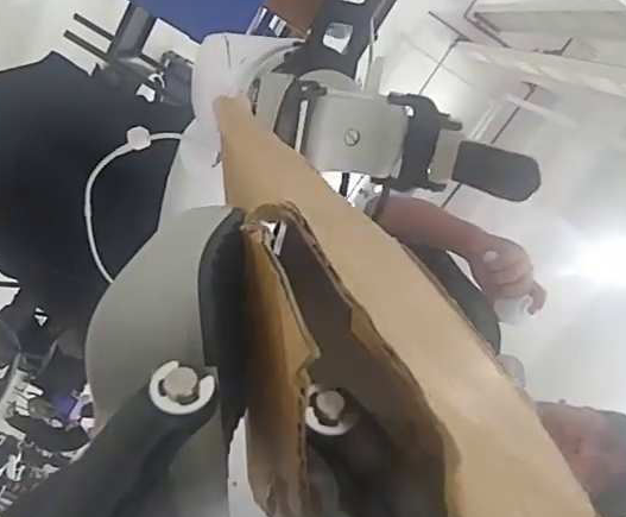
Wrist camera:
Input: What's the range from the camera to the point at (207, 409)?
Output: around 9.0 cm
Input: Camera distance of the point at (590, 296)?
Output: around 655.9 cm
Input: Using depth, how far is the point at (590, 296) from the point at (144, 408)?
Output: around 718.6 cm
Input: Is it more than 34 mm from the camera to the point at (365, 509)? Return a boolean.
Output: true
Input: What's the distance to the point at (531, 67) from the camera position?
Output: around 761.0 cm
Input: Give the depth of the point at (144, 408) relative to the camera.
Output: around 8.7 cm
